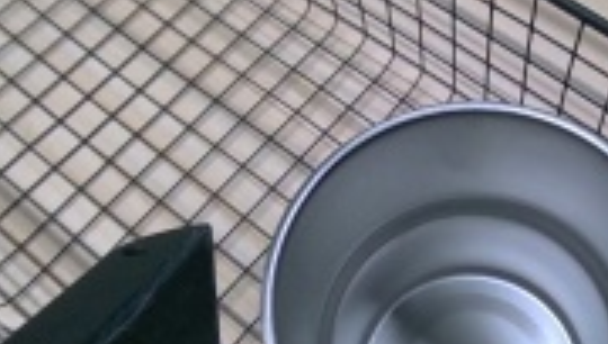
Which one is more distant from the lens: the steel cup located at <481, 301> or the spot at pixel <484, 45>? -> the spot at pixel <484, 45>
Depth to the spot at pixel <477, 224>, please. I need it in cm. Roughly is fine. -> 17 centimetres
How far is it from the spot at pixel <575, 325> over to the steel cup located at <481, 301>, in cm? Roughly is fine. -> 2 centimetres
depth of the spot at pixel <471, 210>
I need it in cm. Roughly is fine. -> 17 centimetres
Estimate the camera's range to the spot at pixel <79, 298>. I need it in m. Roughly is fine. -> 0.08 metres
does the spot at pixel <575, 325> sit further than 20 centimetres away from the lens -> no
